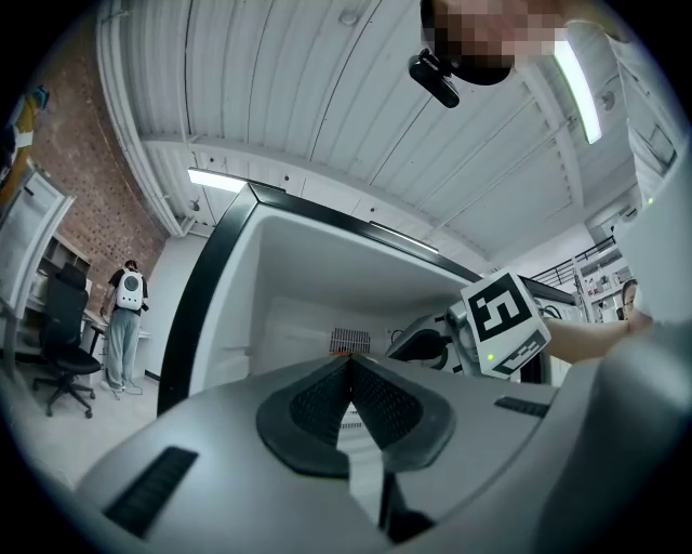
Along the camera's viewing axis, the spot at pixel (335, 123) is 114 centimetres out.
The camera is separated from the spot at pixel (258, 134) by 119 centimetres.
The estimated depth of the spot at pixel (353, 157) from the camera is 144 centimetres.
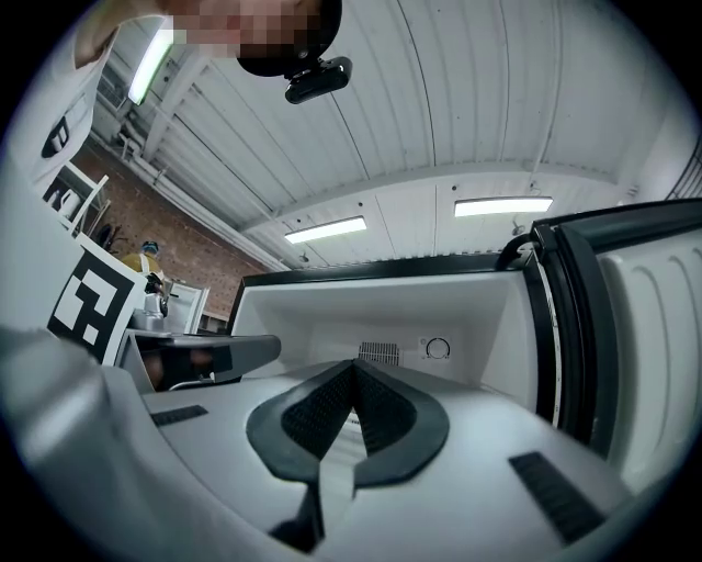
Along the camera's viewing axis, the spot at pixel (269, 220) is 214 centimetres out.
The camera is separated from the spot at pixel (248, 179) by 168 centimetres.
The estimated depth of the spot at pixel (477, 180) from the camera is 123 centimetres.
